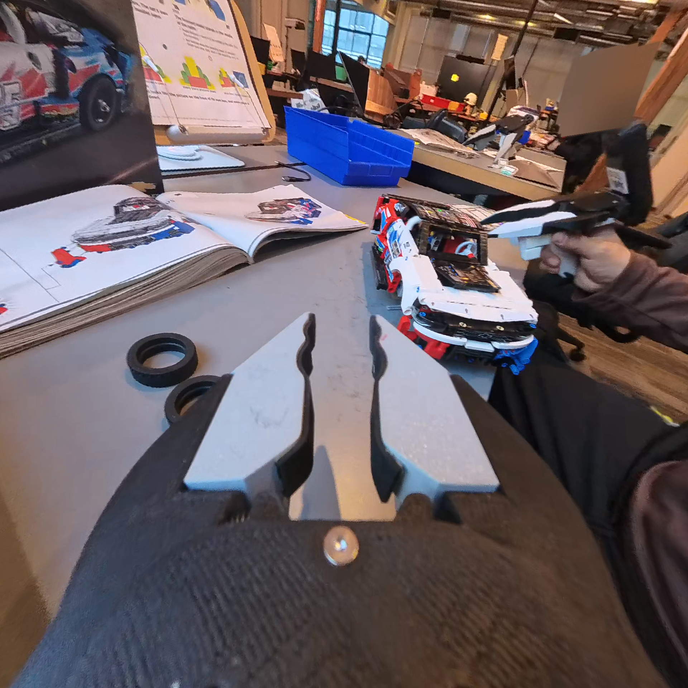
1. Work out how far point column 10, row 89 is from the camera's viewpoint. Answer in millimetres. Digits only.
267
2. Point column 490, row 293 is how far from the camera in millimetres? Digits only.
257
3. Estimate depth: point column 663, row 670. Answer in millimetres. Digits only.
192
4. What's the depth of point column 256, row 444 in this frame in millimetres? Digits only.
72
